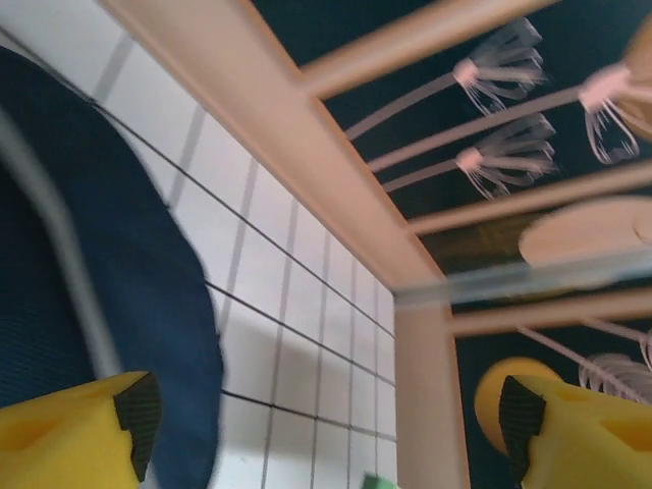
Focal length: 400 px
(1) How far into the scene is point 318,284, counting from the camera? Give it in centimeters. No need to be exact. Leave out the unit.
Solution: 62
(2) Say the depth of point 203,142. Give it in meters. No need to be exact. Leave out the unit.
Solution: 0.46
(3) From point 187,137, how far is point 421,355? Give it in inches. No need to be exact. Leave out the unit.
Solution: 27
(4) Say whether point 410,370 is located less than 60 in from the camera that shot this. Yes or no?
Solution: Yes.
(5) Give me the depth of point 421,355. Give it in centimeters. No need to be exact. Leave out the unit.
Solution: 89
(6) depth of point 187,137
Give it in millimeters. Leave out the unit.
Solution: 439
